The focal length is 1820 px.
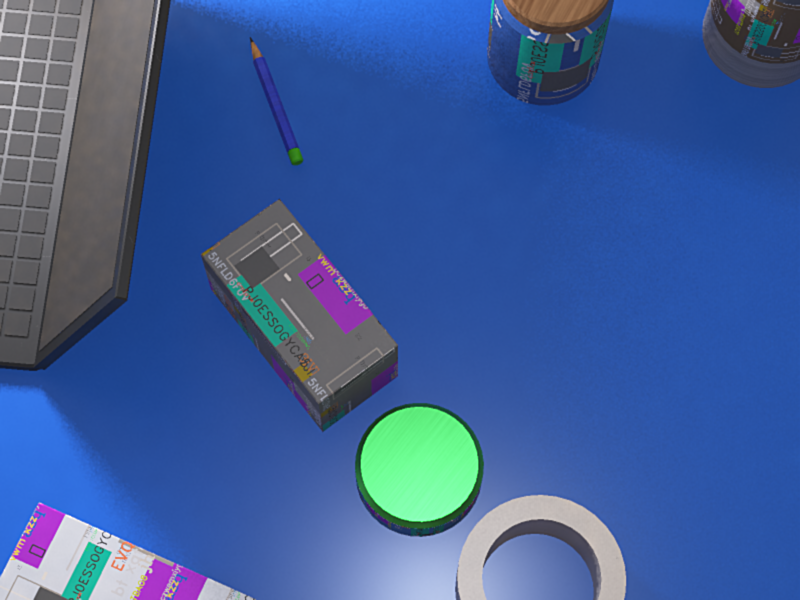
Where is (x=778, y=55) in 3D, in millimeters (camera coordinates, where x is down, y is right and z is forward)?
(-171, 264, 1271)

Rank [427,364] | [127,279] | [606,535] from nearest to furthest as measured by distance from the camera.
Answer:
[127,279] → [606,535] → [427,364]

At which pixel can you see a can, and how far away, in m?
(419, 469), 1.194 m

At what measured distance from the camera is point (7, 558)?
121.0cm

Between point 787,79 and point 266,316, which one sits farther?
point 787,79

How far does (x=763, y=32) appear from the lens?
1.25 m

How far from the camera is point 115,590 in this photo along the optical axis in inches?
44.96

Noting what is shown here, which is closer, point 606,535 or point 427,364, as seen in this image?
point 606,535

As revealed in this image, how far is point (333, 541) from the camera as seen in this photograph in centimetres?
121.4

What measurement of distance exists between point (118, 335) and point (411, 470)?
23.0 centimetres

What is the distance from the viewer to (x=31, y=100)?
1.30m

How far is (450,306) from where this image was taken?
4.157ft

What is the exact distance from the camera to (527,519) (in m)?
1.17

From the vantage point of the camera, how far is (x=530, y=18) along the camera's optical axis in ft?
3.94

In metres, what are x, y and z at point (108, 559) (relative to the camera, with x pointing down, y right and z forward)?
(0.164, -0.184, 1.148)

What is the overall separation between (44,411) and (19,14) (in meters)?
0.30

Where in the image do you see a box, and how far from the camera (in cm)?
(301, 314), 118.8 cm

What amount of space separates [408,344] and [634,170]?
208 millimetres

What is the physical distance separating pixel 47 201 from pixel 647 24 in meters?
0.45
